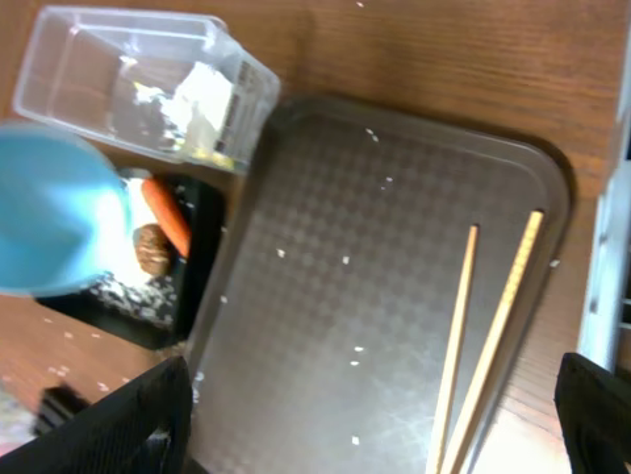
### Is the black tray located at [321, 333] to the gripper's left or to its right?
Left, judging by the image.

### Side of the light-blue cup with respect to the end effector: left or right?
Left.

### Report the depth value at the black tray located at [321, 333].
Roughly 0.394 m.

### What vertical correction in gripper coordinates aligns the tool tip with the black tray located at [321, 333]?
Move 0.175 m down.

